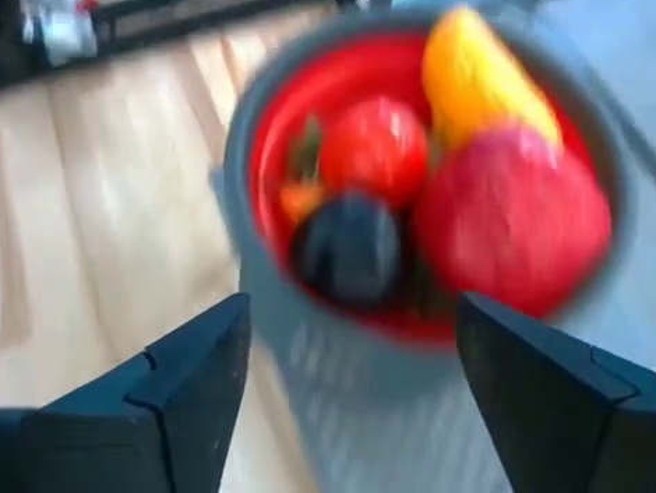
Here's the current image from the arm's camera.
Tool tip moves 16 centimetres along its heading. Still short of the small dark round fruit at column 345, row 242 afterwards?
Nope.
